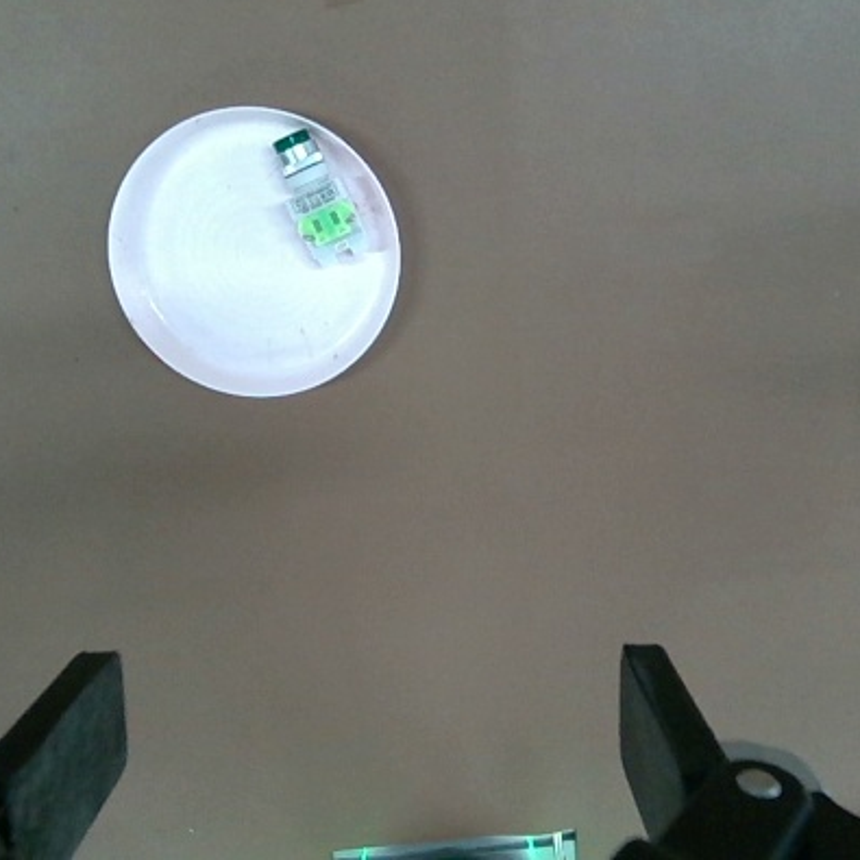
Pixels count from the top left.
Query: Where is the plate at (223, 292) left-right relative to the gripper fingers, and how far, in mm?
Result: Seen from the wrist camera, the plate at (223, 292) is offset from the fingertips by 127 mm to the left.
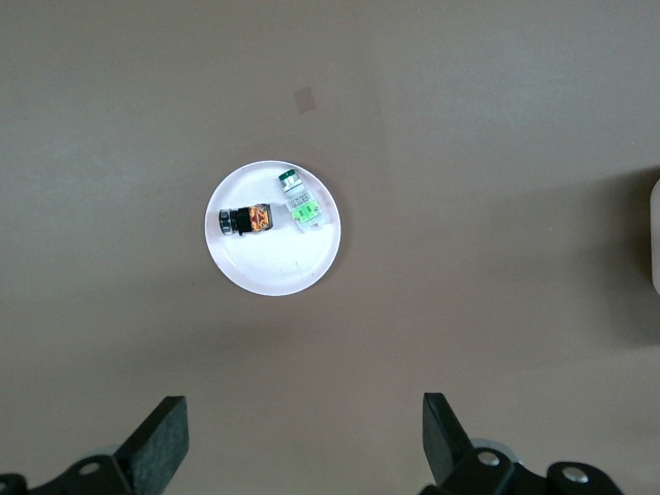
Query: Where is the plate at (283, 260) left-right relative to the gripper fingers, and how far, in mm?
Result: Seen from the wrist camera, the plate at (283, 260) is offset from the fingertips by 61 mm to the left.
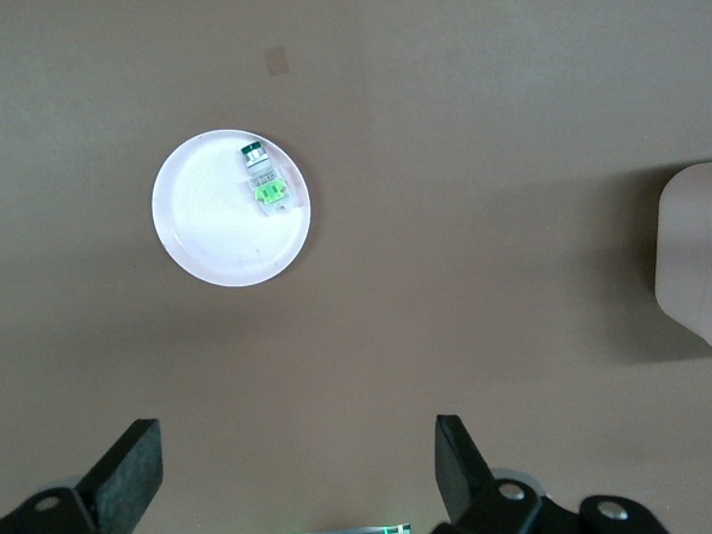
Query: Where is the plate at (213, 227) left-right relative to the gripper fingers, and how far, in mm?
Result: Seen from the wrist camera, the plate at (213, 227) is offset from the fingertips by 132 mm to the left.
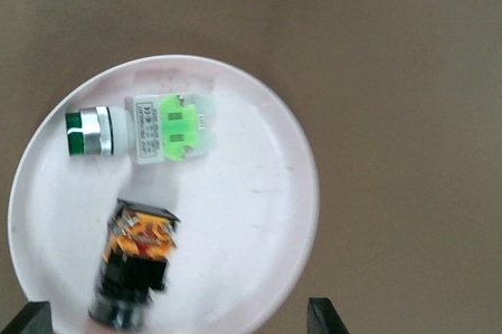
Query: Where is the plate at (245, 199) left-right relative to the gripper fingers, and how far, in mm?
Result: Seen from the wrist camera, the plate at (245, 199) is offset from the fingertips by 33 mm to the right.
